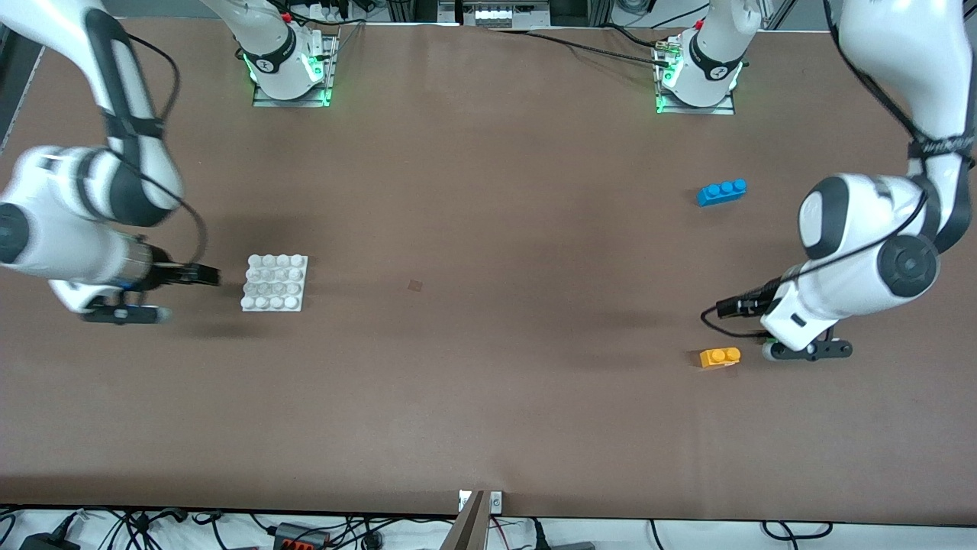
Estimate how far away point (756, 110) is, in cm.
126.0
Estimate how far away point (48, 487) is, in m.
0.98
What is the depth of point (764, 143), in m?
1.22
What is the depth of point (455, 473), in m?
0.98
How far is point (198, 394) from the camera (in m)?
1.03
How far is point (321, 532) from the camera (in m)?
0.94
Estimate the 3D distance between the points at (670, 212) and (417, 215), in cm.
59.4
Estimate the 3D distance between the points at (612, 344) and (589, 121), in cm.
56.3
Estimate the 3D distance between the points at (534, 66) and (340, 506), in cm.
111.4
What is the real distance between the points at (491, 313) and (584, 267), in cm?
23.4
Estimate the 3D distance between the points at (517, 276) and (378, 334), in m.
0.33
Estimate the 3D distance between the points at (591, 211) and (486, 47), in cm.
53.3
